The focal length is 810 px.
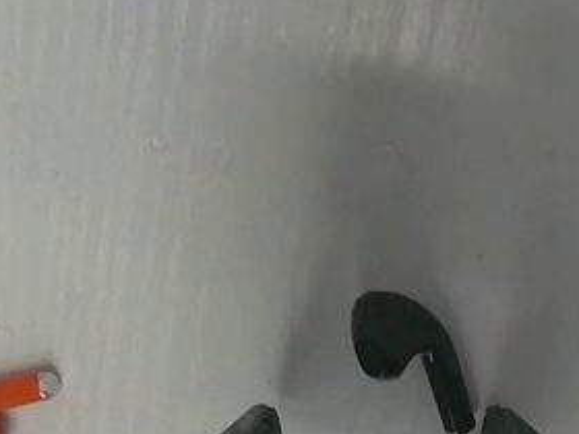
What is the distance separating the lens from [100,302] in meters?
0.16

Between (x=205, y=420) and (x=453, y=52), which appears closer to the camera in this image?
(x=453, y=52)

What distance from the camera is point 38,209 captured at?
158mm

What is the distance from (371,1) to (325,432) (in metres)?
0.08

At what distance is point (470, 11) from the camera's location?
127 millimetres

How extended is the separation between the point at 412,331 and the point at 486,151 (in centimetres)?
3.4

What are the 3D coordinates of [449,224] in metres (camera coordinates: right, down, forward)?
(0.027, 0.001, 0.137)

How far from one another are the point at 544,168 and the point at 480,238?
1.6cm

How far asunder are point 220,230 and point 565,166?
62 mm

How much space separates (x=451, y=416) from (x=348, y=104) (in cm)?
5.9

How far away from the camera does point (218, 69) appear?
14.1 cm

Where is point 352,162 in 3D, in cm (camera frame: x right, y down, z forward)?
(1.1, -0.9, 13.9)

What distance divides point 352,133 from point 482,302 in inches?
1.46

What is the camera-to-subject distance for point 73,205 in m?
0.16

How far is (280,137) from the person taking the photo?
141 mm

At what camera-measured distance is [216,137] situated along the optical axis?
0.474 feet

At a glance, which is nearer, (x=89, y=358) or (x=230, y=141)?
(x=230, y=141)

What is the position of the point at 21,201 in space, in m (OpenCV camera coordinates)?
(-0.049, -0.002, 0.159)

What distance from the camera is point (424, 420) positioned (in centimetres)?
14.8

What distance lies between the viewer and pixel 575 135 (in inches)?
4.99
